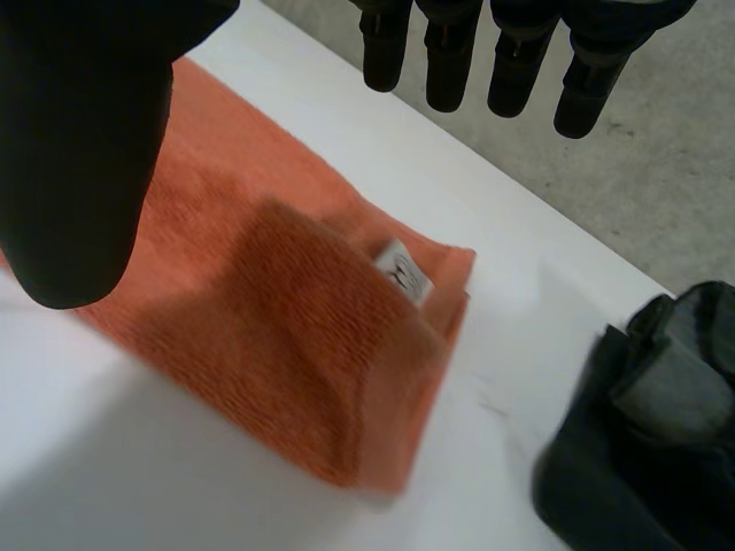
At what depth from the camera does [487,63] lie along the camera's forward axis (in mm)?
516
